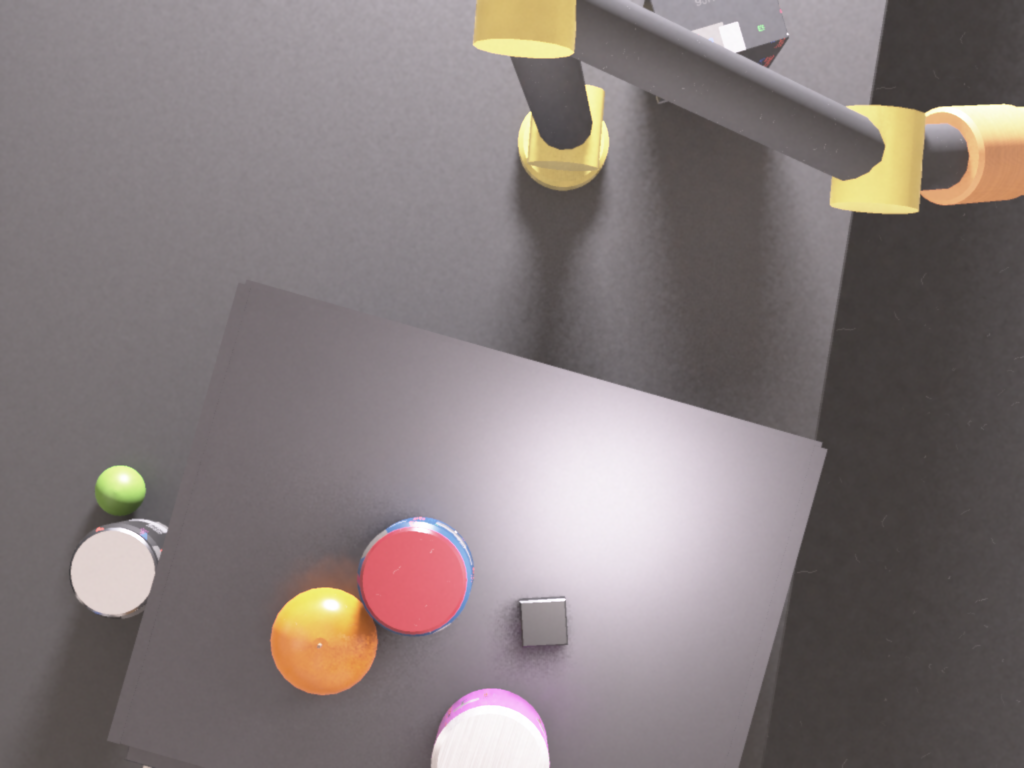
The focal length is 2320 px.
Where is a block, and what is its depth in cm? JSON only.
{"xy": [543, 621], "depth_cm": 153.4}
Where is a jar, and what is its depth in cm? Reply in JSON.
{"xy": [117, 567], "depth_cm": 186.4}
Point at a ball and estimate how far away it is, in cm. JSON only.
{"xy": [120, 490], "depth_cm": 197.0}
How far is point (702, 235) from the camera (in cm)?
201.8
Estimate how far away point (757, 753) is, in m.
2.006
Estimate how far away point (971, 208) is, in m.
2.657
